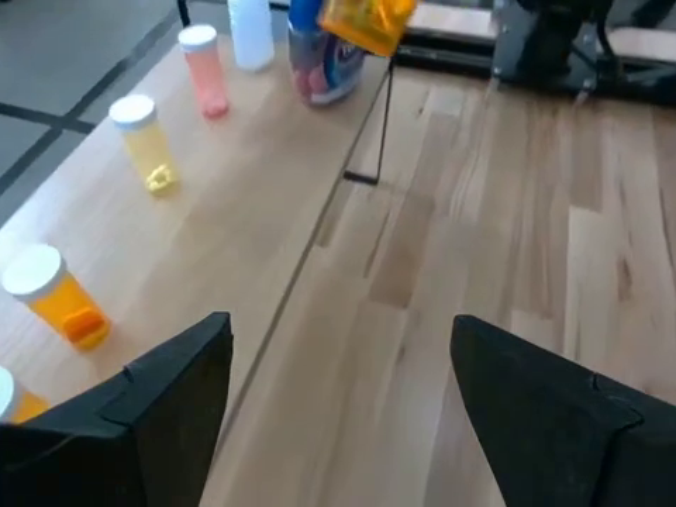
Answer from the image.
Pick right or left: which way should the pink bottle at pixel <203, 66> move to be centred horizontally in this photo?
a) left b) right
b
Does the yellowish bottle at pixel <142, 141> stay within the width that fits between gripper fingers opened to 1.1 centimeters?
a) No b) Yes
a
Does the yellowish bottle at pixel <142, 141> need to be pushed right or left to be horizontally centred in the photo?
a) right b) left
a
